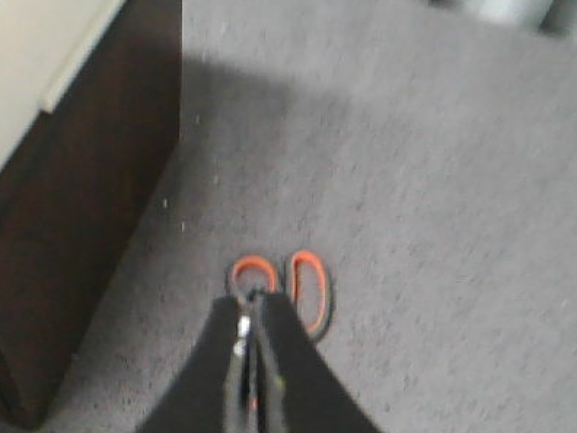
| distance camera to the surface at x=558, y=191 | 24.1 inches |
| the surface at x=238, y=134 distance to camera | 23.8 inches |
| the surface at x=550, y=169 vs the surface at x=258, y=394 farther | the surface at x=550, y=169 |
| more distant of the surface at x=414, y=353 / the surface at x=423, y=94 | the surface at x=423, y=94 |
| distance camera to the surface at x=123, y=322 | 19.6 inches |
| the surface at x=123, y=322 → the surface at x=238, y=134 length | 7.6 inches |
